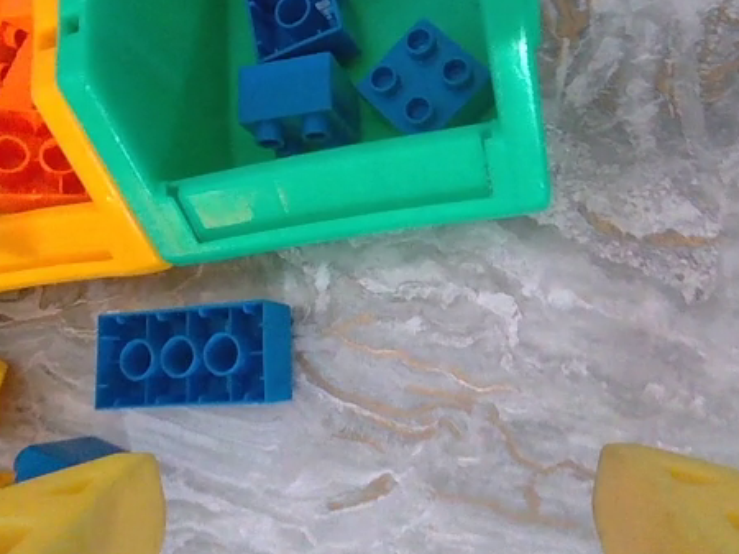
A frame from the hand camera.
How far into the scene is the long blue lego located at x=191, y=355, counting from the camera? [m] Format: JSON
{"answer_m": 0.218}

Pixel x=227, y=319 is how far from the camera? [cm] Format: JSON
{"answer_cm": 21.4}

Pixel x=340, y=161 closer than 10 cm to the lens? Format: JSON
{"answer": false}

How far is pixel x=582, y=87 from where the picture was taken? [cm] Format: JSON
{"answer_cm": 20.3}

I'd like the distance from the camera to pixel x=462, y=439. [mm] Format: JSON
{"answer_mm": 201}

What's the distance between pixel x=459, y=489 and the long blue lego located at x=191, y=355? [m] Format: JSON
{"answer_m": 0.097}

